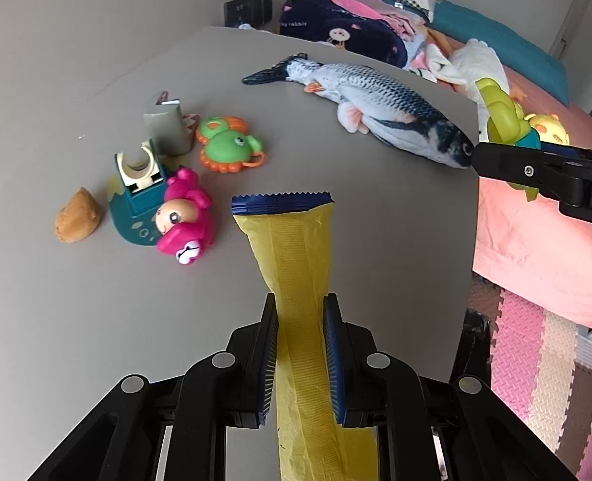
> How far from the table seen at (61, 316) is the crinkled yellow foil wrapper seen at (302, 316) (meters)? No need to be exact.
0.19m
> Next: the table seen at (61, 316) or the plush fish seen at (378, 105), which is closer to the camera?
the table
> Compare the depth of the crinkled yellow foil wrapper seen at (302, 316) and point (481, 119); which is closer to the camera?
the crinkled yellow foil wrapper seen at (302, 316)
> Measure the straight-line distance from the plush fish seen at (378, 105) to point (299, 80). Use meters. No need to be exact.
0.12m
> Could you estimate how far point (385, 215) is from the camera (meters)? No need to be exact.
0.23m
